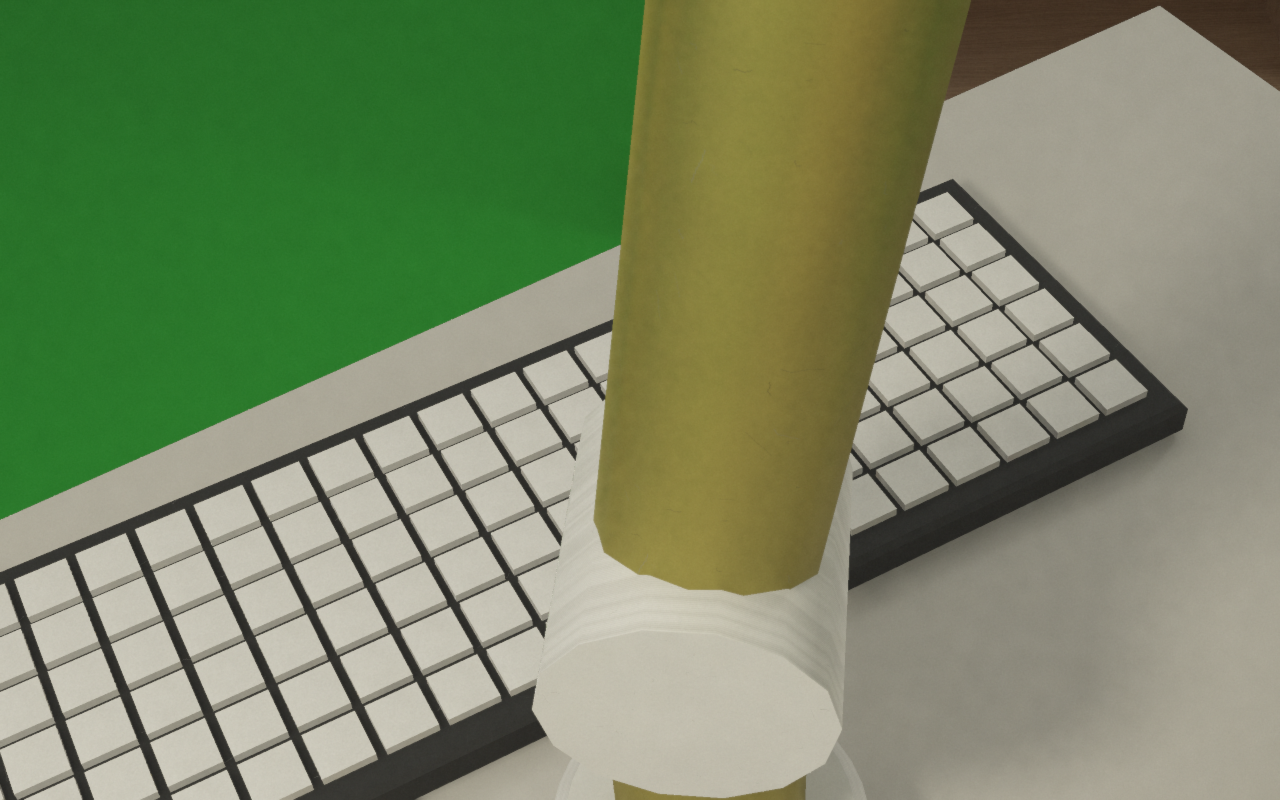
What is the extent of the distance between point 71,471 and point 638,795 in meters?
1.299

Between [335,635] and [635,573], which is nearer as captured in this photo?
[635,573]

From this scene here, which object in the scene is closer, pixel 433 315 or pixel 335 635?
pixel 335 635

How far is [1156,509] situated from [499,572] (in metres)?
0.206

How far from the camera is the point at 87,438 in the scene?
1.631 metres

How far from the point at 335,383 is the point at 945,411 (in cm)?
20.6

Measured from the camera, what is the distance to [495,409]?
57.4 cm

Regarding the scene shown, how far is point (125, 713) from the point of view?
0.503 m

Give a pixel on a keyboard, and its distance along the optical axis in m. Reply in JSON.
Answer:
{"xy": [448, 538], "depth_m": 0.540}

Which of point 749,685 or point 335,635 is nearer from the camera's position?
point 749,685

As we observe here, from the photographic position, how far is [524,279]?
1.743 m

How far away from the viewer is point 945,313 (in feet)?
1.946

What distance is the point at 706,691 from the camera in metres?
0.349

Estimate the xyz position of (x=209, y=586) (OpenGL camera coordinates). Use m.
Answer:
(-0.129, -0.056, -0.532)

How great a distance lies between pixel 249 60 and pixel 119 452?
579mm

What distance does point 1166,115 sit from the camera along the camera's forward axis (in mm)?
681

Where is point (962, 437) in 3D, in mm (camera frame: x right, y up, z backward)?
(101, -12, -556)

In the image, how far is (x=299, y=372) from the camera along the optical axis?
167.3 cm
